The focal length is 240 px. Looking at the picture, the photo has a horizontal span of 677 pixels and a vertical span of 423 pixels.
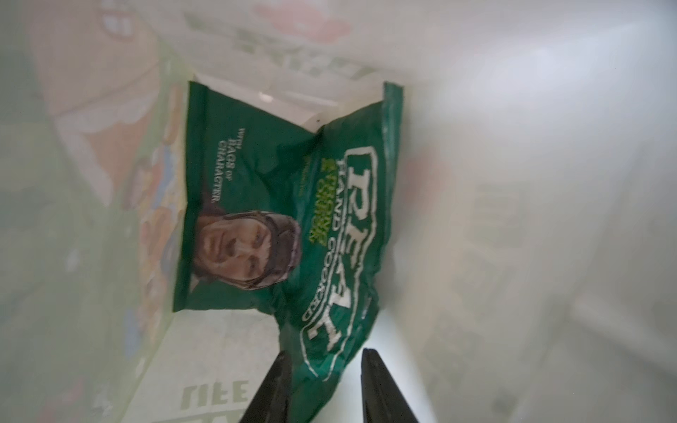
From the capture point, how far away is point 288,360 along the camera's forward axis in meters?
0.087

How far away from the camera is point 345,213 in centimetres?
15.1

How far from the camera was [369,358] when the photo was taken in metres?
0.085

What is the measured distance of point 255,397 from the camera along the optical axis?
6.9cm

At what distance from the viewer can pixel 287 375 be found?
8.2cm
